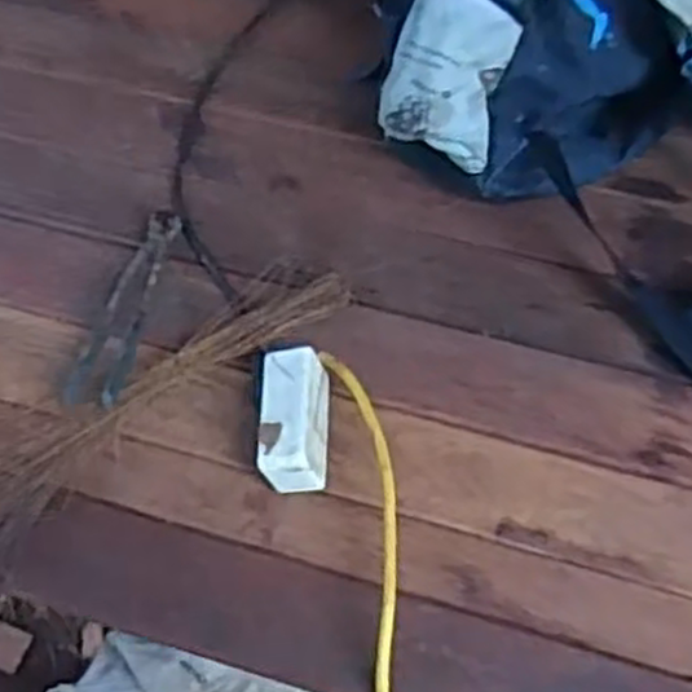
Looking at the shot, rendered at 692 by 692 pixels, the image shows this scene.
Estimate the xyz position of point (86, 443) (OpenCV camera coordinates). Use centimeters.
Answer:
(-20.7, 7.7, 77.3)

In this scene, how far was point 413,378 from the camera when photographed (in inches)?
33.03

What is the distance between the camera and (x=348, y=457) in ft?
2.606

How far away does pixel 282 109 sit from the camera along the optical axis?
0.984 m

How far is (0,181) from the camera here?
3.102 ft

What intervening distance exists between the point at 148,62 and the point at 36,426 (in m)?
0.422

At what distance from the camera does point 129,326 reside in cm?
82.2

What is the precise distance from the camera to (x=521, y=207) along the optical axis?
929 mm

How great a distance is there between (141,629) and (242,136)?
1.575 ft

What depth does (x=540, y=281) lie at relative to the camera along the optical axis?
2.923ft

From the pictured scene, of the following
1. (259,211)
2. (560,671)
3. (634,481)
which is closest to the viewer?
(560,671)

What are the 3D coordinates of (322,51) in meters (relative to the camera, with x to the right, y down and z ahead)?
(-0.026, -0.288, 1.010)

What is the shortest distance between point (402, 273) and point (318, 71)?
0.245 m

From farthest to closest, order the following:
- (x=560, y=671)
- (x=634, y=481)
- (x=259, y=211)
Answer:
(x=259, y=211) → (x=634, y=481) → (x=560, y=671)

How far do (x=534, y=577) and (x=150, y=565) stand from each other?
0.958 feet

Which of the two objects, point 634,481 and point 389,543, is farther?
point 634,481

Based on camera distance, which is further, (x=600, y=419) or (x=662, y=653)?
(x=600, y=419)

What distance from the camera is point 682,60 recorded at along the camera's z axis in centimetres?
88.9

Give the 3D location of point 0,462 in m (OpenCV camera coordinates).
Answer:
(-0.274, 0.093, 0.767)

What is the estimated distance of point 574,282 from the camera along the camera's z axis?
2.915 ft

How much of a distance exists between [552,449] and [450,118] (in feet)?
0.950

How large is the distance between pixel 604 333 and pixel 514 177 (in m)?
0.153

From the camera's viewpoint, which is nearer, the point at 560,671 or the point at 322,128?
the point at 560,671
